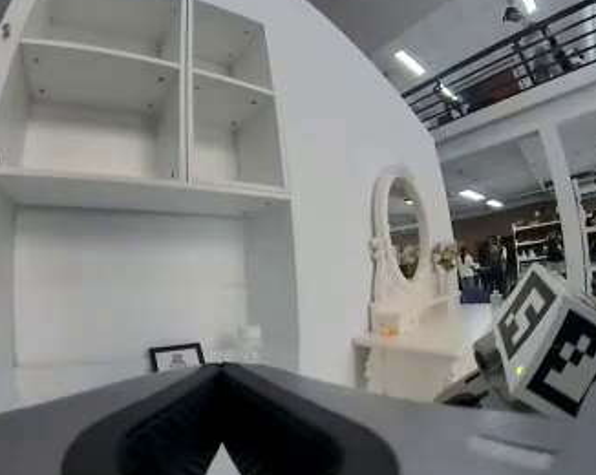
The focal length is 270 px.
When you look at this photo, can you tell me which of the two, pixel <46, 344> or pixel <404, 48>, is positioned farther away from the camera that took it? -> pixel <404, 48>
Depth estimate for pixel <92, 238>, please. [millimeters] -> 594 millimeters
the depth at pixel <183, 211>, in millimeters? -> 747 millimeters
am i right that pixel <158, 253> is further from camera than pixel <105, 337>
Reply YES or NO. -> YES
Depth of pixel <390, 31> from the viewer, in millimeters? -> 4705 millimeters
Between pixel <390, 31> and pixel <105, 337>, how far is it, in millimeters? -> 6364 millimeters
